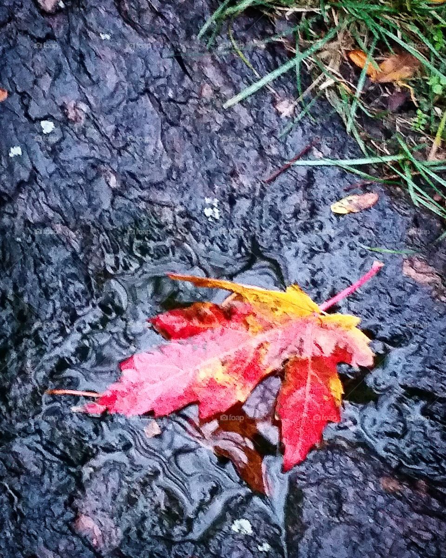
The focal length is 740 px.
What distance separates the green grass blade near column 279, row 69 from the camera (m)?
0.237
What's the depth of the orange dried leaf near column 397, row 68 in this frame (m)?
0.247
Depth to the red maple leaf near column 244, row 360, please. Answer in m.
0.203
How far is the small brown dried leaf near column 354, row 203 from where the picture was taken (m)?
0.228
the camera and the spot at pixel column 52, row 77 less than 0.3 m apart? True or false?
True.
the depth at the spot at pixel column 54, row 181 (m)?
0.227
